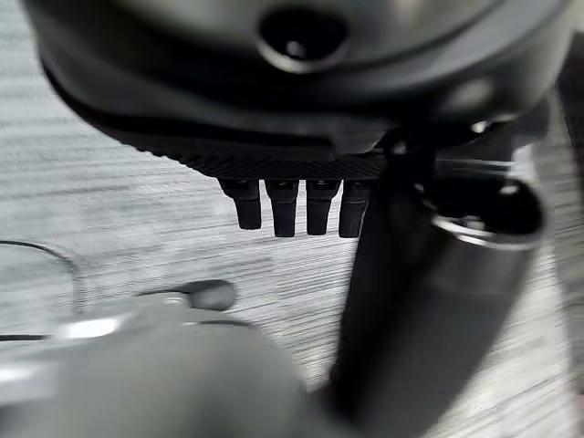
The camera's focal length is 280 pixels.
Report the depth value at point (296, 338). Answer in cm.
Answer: 63.5cm
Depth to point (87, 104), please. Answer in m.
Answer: 0.052m
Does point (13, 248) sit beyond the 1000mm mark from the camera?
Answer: nope
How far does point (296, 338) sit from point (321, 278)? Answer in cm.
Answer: 14.7cm
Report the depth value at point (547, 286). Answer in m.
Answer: 0.906m
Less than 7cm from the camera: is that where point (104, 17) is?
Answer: yep
